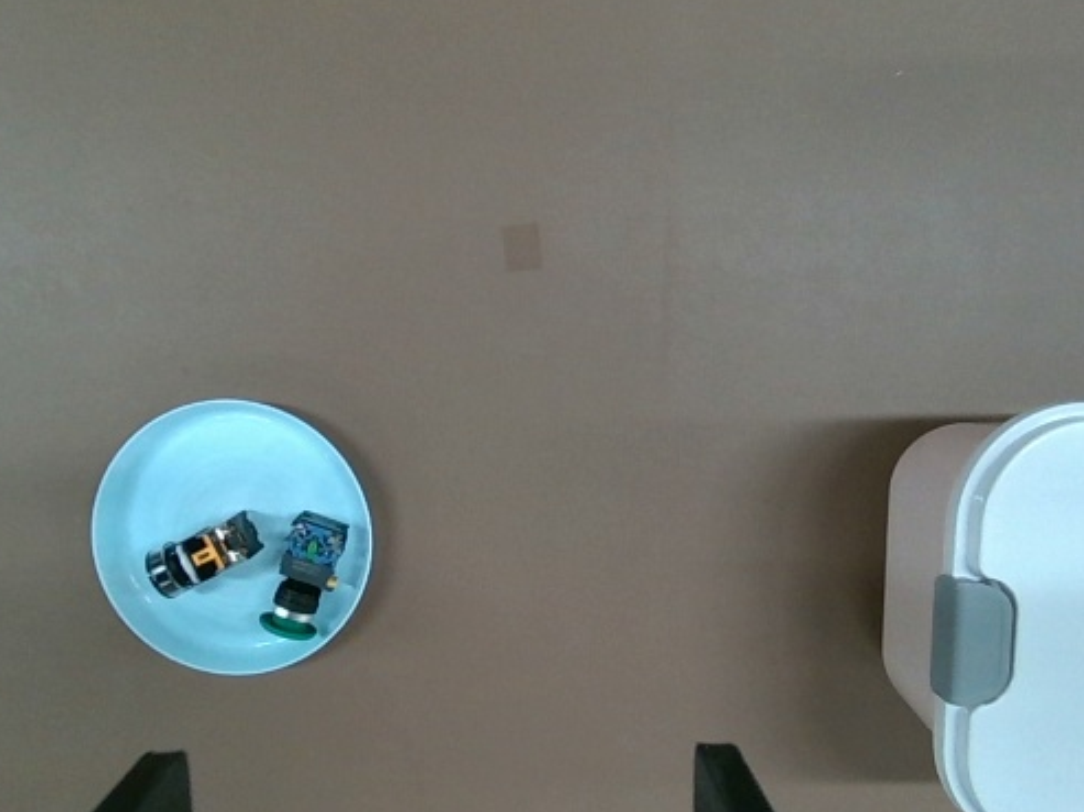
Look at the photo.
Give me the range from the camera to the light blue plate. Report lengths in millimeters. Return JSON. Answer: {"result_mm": 566}
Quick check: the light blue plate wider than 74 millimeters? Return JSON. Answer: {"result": true}
